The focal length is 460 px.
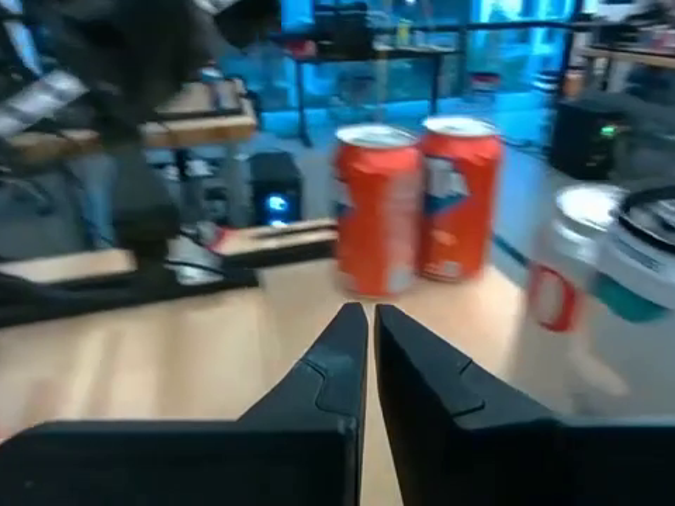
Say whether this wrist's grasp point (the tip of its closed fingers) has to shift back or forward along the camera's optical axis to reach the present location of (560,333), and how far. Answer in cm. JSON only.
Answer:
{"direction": "forward", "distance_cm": 9.5}

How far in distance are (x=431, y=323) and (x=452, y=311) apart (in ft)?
0.077

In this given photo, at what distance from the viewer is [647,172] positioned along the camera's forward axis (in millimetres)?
3171

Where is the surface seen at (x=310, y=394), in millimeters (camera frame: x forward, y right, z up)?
(65, -4, -20)

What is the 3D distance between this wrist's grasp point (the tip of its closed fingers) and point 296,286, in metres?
0.271

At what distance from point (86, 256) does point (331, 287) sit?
55.4 centimetres

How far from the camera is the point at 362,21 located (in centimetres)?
405.2

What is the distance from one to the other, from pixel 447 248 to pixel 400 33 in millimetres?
4408

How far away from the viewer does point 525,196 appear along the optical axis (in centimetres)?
312.0

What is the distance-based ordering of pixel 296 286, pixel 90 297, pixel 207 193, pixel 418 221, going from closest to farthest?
pixel 418 221
pixel 296 286
pixel 90 297
pixel 207 193

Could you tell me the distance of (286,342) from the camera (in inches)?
12.47

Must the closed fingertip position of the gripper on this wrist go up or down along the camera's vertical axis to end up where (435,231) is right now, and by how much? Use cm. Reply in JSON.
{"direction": "up", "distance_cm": 3.4}

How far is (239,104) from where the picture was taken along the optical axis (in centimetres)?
171.0

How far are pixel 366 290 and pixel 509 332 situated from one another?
0.347 ft

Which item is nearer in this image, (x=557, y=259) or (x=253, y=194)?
(x=557, y=259)

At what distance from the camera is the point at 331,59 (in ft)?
13.548

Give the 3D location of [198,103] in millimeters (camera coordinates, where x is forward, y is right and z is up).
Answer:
(1747, -534, 578)

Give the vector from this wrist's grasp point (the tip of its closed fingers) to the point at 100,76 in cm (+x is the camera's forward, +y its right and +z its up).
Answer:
(10.9, -12.5, 10.3)

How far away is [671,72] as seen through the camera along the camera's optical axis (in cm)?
305.1

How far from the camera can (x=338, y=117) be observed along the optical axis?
4.378 m

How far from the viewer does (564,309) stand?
198mm

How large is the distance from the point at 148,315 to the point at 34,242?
236.7cm

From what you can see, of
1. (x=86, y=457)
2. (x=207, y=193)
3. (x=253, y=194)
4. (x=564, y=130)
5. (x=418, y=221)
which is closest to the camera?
(x=86, y=457)

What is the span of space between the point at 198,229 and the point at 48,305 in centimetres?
24.6

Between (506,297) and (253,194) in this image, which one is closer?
(506,297)

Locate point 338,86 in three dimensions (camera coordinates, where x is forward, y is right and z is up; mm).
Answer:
(4251, 6, 1559)
